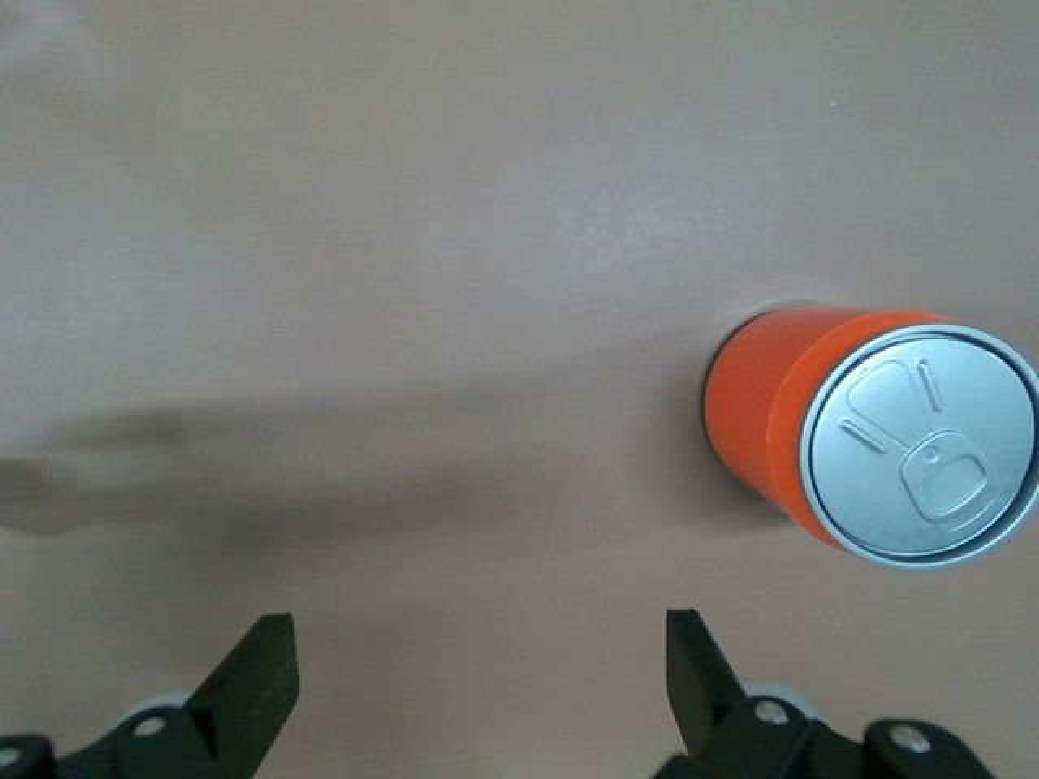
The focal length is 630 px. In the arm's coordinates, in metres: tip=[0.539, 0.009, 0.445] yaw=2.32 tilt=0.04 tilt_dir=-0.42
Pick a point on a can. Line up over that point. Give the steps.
Can: at (882, 426)
Spot straight below the gripper: (526, 391)
Gap right in the image: about 0.238 m
Gap up in the image: about 0.001 m
Image right, in the arm's axes = (cos(yaw), sin(yaw)) = (cos(2.32), sin(2.32)) = (-0.681, 0.732)
Image up, in the arm's axes = (-sin(yaw), cos(yaw)) = (-0.732, -0.681)
Move = gap right * image right + gap up * image up = 0.238 * (-0.681, 0.732) + 0.001 * (-0.732, -0.681) = (-0.163, 0.174) m
Goal = tip + move = (0.539, 0.009) + (-0.163, 0.174) = (0.376, 0.183) m
Length of the move = sqrt((-0.163)^2 + 0.174^2) = 0.238 m
Lined up to begin with (within 0.02 m)? 0.238 >= 0.02, so no
